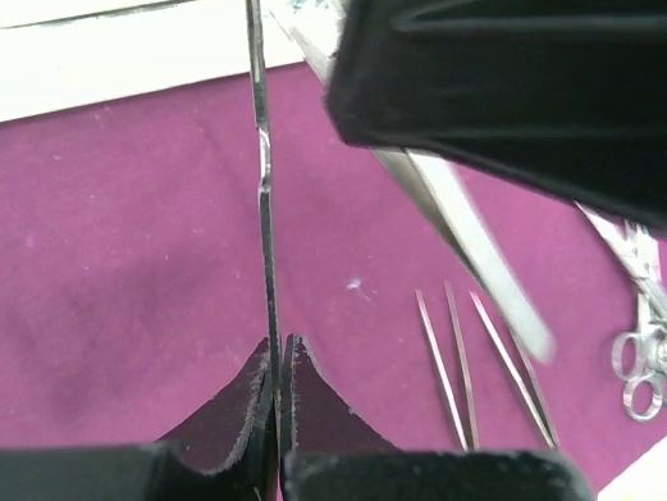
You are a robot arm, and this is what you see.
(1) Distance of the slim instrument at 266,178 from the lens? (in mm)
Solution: Somewhere near 225 mm.
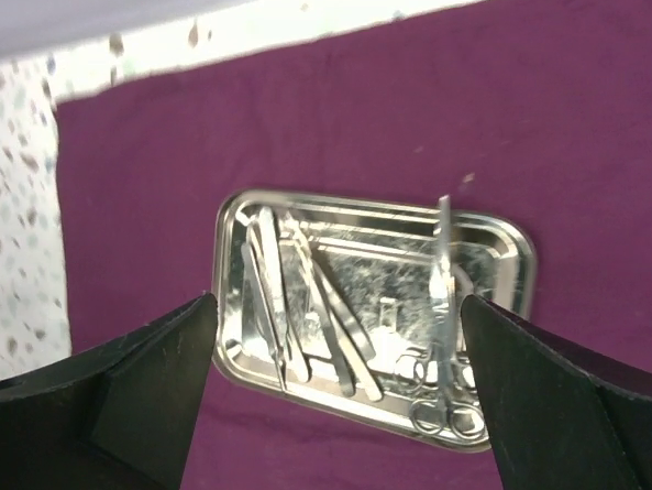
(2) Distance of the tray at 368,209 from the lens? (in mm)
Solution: Somewhere near 316 mm.
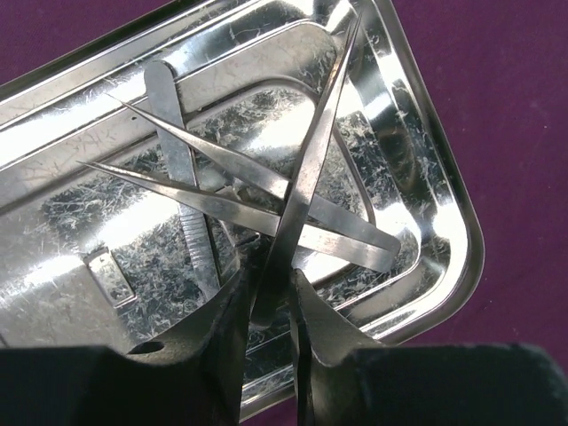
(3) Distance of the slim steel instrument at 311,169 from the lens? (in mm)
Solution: Somewhere near 136 mm.
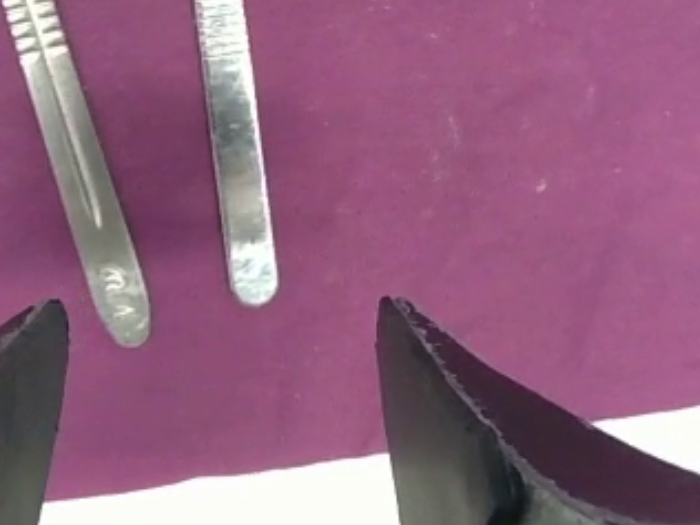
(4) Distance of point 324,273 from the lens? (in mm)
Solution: Somewhere near 204 mm.
